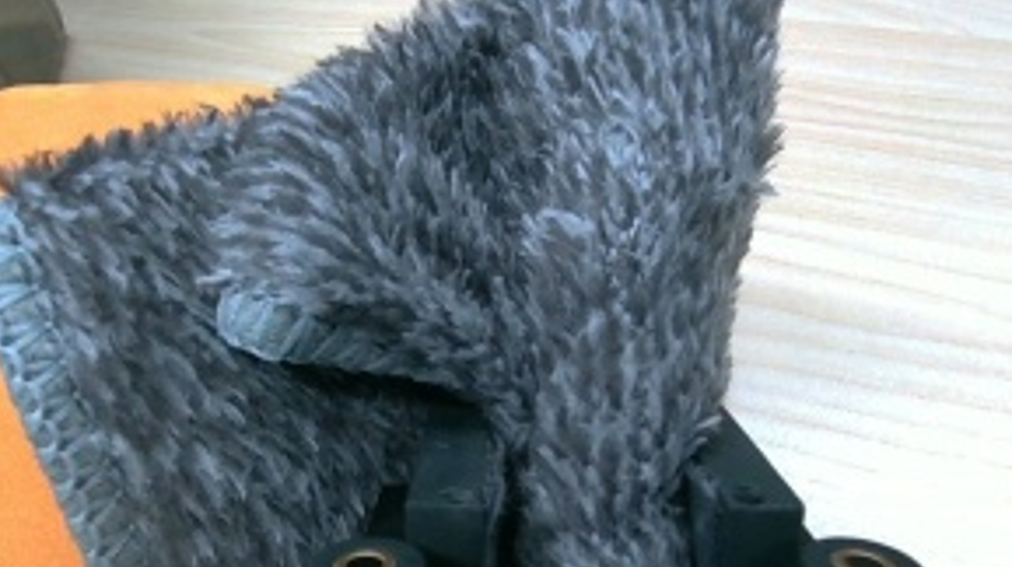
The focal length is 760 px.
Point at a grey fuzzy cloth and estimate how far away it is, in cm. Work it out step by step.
Pixel: (460, 225)
Endpoints: (15, 393), (719, 393)
Size in pixels = 719 − 15 = 704 px
True size ≈ 8.1 cm
Distance from the camera = focal length × true size / size in pixels = 760 × 8.1 / 704 = 8.7 cm
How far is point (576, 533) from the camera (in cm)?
8.0
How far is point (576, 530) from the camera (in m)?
0.080
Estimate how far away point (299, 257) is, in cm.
8.4
